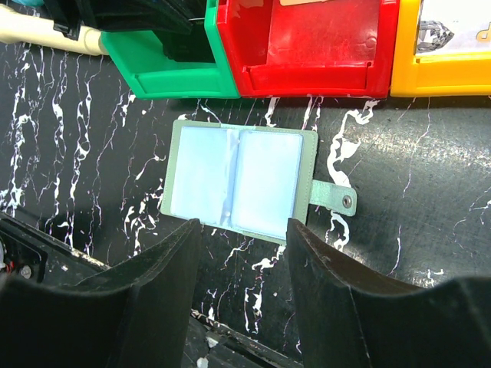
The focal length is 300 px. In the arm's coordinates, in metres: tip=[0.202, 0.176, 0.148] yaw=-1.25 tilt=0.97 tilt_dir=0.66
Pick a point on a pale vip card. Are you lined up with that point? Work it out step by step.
Pale vip card: pixel (454, 27)
Spot straight below the gripper: (306, 213)
Offset right in the picture ≈ 0.112 m
Offset up in the picture ≈ 0.140 m
Picture right, in the arm's axes = (cos(yaw), sin(yaw)) = (cos(-1.25), sin(-1.25)) = (0.315, -0.949)
Picture up, in the arm's axes = (-sin(yaw), cos(yaw)) = (0.949, 0.315)
Move = offset right · picture right + offset up · picture up = 0.112 · (0.315, -0.949) + 0.140 · (0.949, 0.315) = (0.168, -0.062) m
New position = tip + move = (0.202, 0.176) + (0.168, -0.062) = (0.370, 0.114) m
Length of the move = √(0.168² + (-0.062)²) = 0.179 m
Lined up (within 0.02 m)? 0.179 ≥ 0.02, so no
